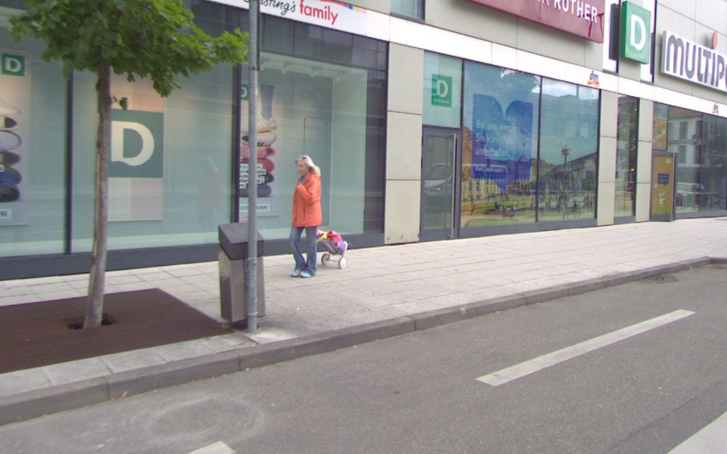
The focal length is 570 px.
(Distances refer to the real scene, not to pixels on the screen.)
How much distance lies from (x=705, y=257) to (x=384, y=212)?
6.30 metres

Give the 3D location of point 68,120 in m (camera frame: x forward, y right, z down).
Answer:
(8.13, -4.24, -1.48)

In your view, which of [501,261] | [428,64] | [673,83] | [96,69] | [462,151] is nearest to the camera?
[96,69]

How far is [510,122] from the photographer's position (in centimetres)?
1279

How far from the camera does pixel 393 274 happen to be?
796 cm

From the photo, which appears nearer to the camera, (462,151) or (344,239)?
(344,239)

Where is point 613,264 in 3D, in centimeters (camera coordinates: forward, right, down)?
(970, 424, 61)

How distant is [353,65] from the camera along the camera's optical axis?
1019 cm

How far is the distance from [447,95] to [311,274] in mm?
5535

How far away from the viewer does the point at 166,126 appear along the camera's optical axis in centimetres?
912

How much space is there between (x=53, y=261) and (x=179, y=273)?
1.51 metres

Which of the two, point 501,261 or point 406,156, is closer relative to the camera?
point 501,261

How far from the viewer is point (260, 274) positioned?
24.8 ft

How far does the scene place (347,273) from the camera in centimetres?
797

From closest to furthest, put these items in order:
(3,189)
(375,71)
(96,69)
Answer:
(96,69), (3,189), (375,71)

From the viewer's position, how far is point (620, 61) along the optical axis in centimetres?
1582

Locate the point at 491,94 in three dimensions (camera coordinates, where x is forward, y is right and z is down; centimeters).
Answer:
(1235, 283, -281)

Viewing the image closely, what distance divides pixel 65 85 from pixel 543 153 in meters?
10.5

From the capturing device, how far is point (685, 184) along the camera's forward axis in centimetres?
2033

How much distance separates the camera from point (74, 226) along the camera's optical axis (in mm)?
8397

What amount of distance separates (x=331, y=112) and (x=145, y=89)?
3.64 m

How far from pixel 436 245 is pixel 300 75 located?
400cm
